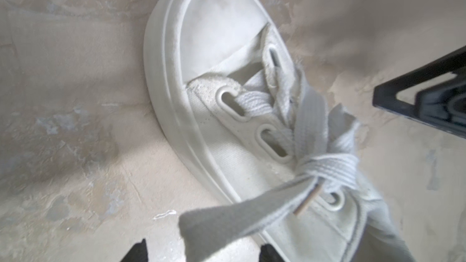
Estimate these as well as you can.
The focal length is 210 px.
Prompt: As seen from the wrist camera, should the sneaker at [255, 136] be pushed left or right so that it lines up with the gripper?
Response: left

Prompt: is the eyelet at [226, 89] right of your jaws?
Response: yes

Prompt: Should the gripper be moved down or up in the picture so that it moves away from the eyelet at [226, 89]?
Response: down

